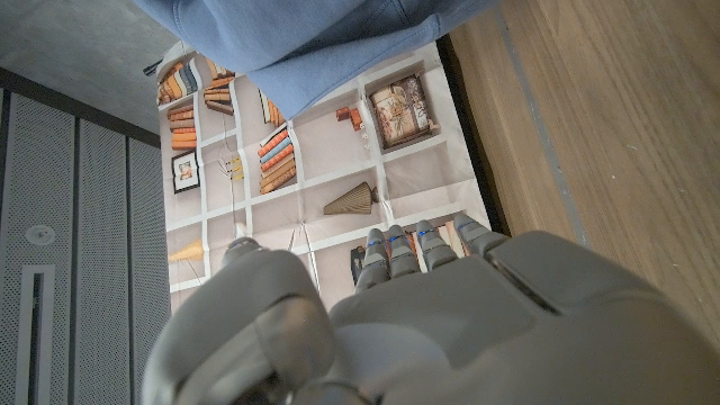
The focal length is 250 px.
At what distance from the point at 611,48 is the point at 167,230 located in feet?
3.022

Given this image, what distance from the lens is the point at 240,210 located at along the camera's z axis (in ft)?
2.156

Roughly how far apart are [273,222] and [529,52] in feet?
1.853

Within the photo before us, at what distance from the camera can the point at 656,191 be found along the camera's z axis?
7.01 inches

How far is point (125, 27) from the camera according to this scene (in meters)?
0.931

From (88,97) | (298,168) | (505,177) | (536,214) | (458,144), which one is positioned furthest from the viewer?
(88,97)

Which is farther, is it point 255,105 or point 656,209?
point 255,105

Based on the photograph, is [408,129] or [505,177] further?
[408,129]

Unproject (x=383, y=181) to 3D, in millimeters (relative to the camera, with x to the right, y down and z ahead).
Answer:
(50, -70, 571)

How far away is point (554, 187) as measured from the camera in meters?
0.306

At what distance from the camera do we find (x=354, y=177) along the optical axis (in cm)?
59.5

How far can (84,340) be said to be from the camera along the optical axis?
3.290 feet

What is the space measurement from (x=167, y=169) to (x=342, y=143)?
0.554 meters

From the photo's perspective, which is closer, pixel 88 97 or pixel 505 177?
pixel 505 177

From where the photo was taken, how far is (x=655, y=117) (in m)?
0.167

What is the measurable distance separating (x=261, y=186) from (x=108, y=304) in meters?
1.052

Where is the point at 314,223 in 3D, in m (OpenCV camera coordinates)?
(-0.111, 0.018, 0.593)

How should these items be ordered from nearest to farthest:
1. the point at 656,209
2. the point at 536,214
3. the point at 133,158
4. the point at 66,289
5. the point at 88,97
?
1. the point at 656,209
2. the point at 536,214
3. the point at 66,289
4. the point at 88,97
5. the point at 133,158

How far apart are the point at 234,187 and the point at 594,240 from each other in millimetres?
726

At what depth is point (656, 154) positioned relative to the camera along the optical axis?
172 mm

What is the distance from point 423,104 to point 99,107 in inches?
63.29

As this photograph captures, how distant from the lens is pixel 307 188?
2.038 ft

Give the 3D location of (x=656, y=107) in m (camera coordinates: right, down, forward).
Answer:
(0.195, -0.065, 0.165)
